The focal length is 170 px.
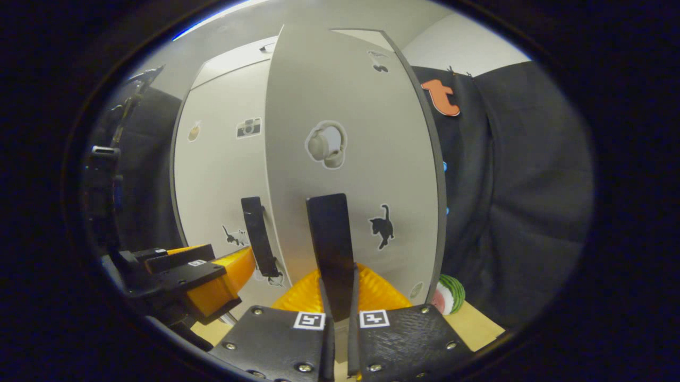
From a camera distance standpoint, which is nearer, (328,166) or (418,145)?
(328,166)

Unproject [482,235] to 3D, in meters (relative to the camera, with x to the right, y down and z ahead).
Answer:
(0.730, 0.235, 0.633)

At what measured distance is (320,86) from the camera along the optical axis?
143mm

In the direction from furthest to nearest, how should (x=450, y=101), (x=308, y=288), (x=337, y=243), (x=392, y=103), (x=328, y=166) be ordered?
1. (x=450, y=101)
2. (x=392, y=103)
3. (x=328, y=166)
4. (x=337, y=243)
5. (x=308, y=288)

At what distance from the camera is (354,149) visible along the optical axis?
16.2 centimetres

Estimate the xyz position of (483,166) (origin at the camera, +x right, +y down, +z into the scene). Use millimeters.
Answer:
(684, -155, 598)

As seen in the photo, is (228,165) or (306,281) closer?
(306,281)

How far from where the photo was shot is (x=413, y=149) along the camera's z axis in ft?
0.645

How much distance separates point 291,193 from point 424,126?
20.7 cm

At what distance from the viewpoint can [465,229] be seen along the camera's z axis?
0.649 meters

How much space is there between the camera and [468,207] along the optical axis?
0.635 metres

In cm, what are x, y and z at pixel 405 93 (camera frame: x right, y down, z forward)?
(9.4, -17.0, 19.4)

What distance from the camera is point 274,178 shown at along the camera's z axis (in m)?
0.127

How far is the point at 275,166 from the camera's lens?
0.128m

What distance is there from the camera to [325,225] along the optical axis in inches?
4.68

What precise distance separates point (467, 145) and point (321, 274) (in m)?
0.852

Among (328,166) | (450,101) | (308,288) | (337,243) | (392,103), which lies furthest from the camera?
(450,101)

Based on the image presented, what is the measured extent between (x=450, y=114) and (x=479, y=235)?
696 millimetres

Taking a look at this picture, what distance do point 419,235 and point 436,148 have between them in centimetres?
14.0

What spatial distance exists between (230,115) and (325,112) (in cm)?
17.7

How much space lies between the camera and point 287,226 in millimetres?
131

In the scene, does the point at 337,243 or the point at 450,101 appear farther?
the point at 450,101

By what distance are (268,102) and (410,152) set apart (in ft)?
0.568
